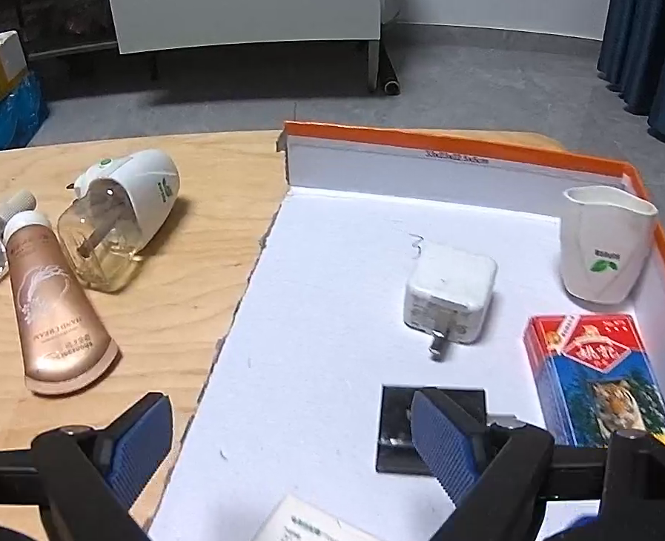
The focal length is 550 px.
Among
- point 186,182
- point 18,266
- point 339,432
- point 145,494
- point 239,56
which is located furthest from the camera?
point 239,56

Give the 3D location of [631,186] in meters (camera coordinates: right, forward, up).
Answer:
(0.185, 0.304, 0.051)

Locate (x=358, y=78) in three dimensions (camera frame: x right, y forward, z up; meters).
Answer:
(0.072, 1.389, 0.501)

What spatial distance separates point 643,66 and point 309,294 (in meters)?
1.363

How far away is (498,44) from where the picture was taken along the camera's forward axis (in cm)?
157.0

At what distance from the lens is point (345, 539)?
6.68 inches

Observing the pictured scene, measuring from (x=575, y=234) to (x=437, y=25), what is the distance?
148.3 centimetres

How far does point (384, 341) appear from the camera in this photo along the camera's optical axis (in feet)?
0.875

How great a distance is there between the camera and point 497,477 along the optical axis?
3.03 inches

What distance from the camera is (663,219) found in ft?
3.206

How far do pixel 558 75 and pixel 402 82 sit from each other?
0.499m

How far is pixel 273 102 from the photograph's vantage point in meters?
1.290

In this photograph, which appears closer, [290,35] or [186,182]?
[186,182]

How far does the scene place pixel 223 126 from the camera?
3.960 ft

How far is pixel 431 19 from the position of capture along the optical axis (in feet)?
5.050

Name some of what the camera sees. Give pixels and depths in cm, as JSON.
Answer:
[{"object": "orange-rimmed tray", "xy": [337, 292], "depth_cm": 29.2}]

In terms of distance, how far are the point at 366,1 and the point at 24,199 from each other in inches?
37.41

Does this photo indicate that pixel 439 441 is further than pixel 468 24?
No
